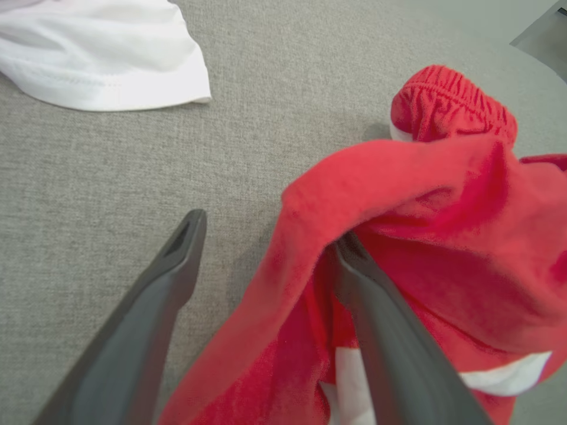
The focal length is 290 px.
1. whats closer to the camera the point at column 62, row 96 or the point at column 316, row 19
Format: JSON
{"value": "point at column 62, row 96"}
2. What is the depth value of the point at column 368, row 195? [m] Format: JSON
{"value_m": 0.070}
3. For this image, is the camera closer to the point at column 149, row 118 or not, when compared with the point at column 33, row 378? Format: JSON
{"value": false}
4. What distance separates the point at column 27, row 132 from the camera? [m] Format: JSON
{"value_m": 0.102}
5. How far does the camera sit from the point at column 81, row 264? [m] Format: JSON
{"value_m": 0.100}
